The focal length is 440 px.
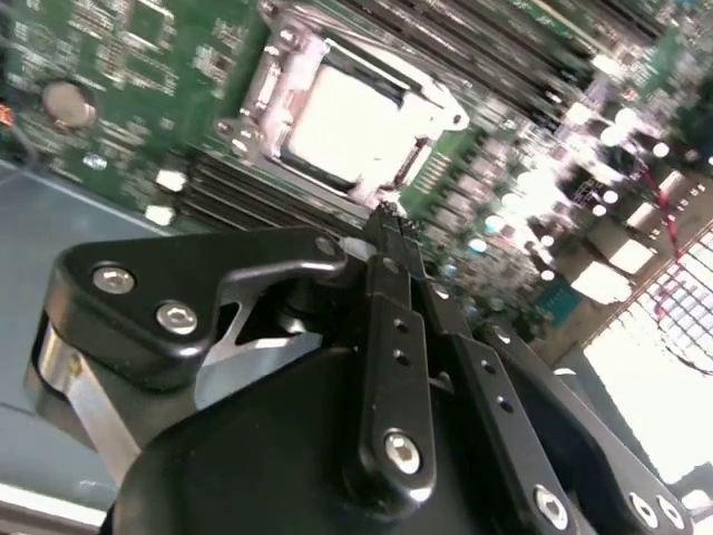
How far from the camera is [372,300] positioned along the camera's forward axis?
0.098 metres

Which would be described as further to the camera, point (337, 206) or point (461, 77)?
point (337, 206)

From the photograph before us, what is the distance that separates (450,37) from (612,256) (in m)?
0.128

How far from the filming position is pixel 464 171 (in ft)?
0.718

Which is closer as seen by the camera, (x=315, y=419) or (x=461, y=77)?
(x=315, y=419)

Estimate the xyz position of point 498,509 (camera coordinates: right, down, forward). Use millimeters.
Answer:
(22, 37, 66)

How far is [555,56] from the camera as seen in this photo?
7.42 inches

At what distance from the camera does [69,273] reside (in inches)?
2.68

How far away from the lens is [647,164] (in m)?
0.213

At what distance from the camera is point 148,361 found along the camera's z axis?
0.067 meters

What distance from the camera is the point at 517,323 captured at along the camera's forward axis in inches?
10.29

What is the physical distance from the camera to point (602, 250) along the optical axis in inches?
8.66

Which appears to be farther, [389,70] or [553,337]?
[553,337]

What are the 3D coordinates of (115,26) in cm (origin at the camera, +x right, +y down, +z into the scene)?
(-10.3, -10.3, 18.8)

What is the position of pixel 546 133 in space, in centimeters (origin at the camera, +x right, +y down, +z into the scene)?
(9.1, -6.3, 20.9)

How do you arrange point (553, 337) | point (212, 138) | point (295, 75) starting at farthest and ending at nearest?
point (553, 337)
point (212, 138)
point (295, 75)

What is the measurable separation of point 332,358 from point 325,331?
1.15 inches

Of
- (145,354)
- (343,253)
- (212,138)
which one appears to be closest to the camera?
(145,354)

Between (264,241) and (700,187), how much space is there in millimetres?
212

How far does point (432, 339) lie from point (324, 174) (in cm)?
13.1

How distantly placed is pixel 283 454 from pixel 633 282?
0.214m

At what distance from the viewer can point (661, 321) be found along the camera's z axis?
19.8 centimetres

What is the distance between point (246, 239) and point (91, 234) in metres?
0.146
